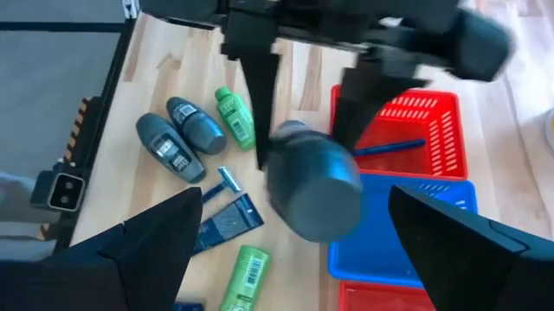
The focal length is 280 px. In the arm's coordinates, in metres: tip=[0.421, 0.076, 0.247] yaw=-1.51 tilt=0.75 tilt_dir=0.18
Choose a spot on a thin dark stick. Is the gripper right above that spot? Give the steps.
Thin dark stick: at (402, 148)
Going straight down, the gripper lands at: (303, 202)
Error right in the image ≈ 0.131 m
Error up in the image ≈ 0.123 m
Image right, in the arm's axes = (cos(yaw), sin(yaw)) = (cos(-1.51), sin(-1.51)) = (0.061, -0.998)
Image up, in the arm's axes = (-sin(yaw), cos(yaw)) = (0.998, 0.061)
Move = error right * image right + error up * image up = 0.131 * (0.061, -0.998) + 0.123 * (0.998, 0.061) = (0.131, -0.123) m
New position = tip + move = (0.421, 0.076) + (0.131, -0.123) = (0.552, -0.047) m
Distance to move = sqrt(0.131^2 + (-0.123)^2) = 0.180 m
Lined up (within 0.02 m)? 0.180 >= 0.02, so no
